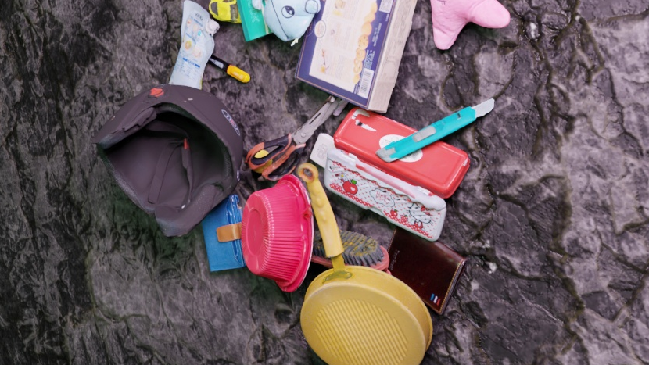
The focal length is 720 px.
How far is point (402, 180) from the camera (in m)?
1.01
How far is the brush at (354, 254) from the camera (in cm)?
111.6
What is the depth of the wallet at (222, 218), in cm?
131.5
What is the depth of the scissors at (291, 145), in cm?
116.1
